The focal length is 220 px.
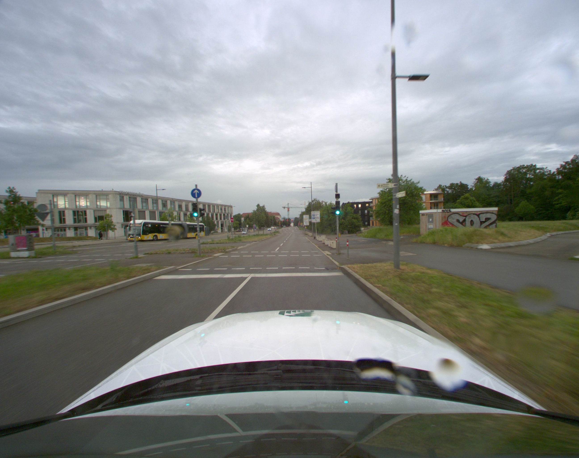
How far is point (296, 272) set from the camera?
302 inches

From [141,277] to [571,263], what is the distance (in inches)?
534

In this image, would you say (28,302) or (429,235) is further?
(429,235)

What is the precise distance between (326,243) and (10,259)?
21887 millimetres

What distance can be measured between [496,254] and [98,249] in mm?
28753

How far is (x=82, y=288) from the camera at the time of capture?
5336 millimetres

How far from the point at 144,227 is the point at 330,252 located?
3197cm

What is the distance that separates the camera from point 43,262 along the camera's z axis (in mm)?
11491

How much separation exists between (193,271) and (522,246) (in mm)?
18052

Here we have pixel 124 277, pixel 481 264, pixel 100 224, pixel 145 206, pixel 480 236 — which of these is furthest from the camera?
pixel 145 206

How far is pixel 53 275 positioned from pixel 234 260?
20.4 ft

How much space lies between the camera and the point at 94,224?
57.3m

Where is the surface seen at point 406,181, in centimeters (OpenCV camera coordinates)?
(1358, -552, 2595)

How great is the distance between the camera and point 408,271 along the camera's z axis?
6721 mm

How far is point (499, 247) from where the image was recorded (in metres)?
11.9

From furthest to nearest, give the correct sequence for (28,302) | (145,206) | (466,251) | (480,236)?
(145,206) > (480,236) > (466,251) > (28,302)

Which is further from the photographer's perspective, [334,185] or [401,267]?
[334,185]

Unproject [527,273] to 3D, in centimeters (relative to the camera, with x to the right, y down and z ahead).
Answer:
(644, 124, 598)

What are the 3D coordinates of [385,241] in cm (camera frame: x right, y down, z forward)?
(848, 128, 1995)

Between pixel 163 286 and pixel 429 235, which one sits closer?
pixel 163 286

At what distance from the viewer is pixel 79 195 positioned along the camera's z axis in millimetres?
56786

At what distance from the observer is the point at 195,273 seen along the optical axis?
770 cm

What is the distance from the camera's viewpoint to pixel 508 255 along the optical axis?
29.7ft
